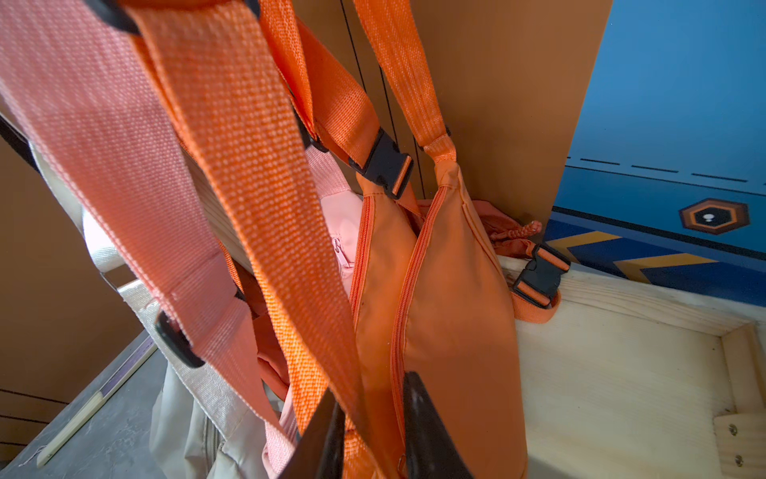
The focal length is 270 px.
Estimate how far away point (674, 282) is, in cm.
34.4
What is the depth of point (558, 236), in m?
0.396
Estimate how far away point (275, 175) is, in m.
0.065
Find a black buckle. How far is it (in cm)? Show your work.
Pixel: (385, 165)
Edges: (371, 181), (400, 152)
Apparent size = √((400 - 371)² + (181 - 152)²) = 41 px
Real size ≈ 3.8 cm
Distance = focal length × real size / apparent size = 270 × 3.8 / 41 = 25.0 cm
